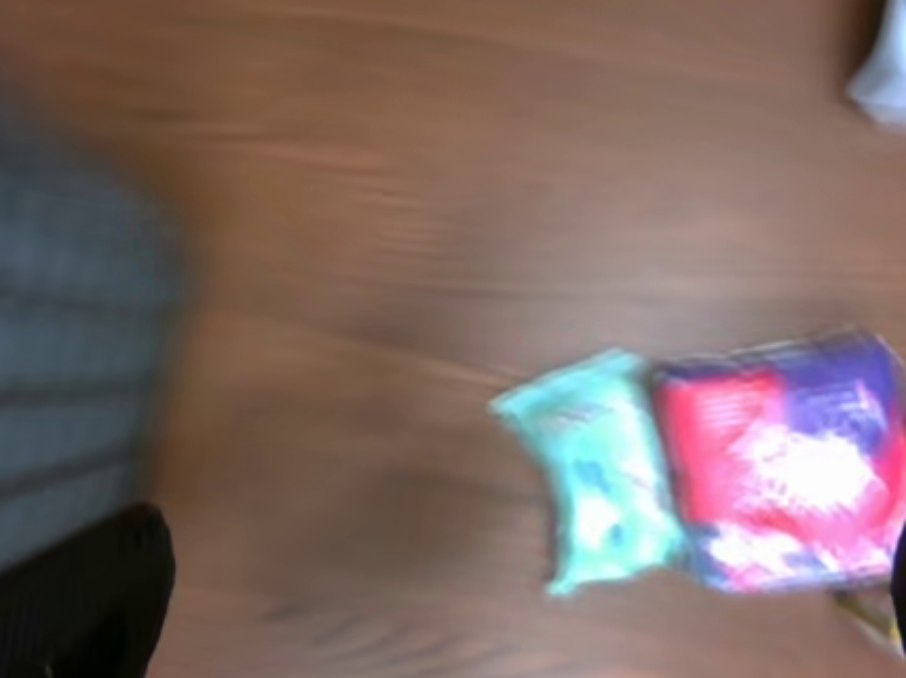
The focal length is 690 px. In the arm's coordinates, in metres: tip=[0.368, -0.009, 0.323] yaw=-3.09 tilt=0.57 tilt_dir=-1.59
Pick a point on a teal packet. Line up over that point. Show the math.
Teal packet: at (581, 421)
Going straight down, the gripper lands at: (492, 415)
Gap right in the image ≈ 0.052 m
Gap up in the image ≈ -0.002 m
Image right, in the arm's axes = (cos(yaw), sin(yaw)) = (cos(-3.09), sin(-3.09)) = (-0.999, -0.052)
Image up, in the arm's axes = (-sin(yaw), cos(yaw)) = (0.052, -0.999)
Move = gap right · image right + gap up · image up = 0.052 · (-0.999, -0.052) + (-0.002) · (0.052, -0.999) = (-0.052, -0.001) m
Goal = tip + move = (0.368, -0.009) + (-0.052, -0.001) = (0.316, -0.010) m
Distance to move = √((-0.052)² + (-0.001)²) = 0.052 m
Lined up before moving (within 0.02 m)? 0.052 ≥ 0.02, so no
